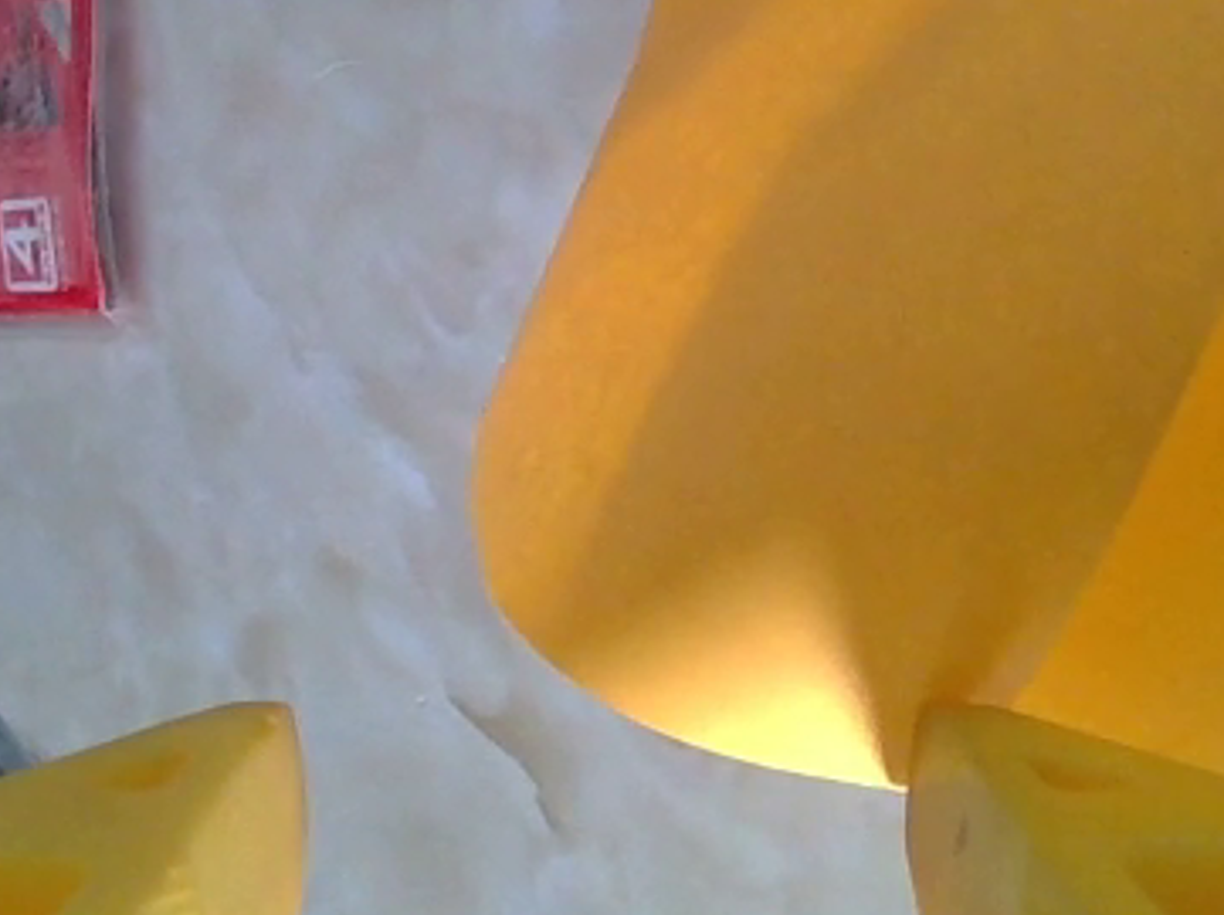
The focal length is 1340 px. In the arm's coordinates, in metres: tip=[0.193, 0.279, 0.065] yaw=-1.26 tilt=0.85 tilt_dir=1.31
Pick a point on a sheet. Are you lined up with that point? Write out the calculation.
Sheet: at (1110, 18)
Where the gripper would land if lowered vertically: (805, 686)
Gap right in the picture ≈ 0.020 m
Gap up in the picture ≈ 0.055 m
Picture right, in the arm's axes = (cos(yaw), sin(yaw)) = (cos(-1.26), sin(-1.26)) = (0.306, -0.952)
Picture up, in the arm's axes = (-sin(yaw), cos(yaw)) = (0.952, 0.306)
Move = gap right × picture right + gap up × picture up = 0.020 × (0.306, -0.952) + 0.055 × (0.952, 0.306) = (0.058, -0.002) m
Goal = tip + move = (0.193, 0.279) + (0.058, -0.002) = (0.251, 0.277) m
Length of the move = √(0.058² + (-0.002)²) = 0.058 m
Lined up (within 0.02 m)? 0.058 ≥ 0.02, so no
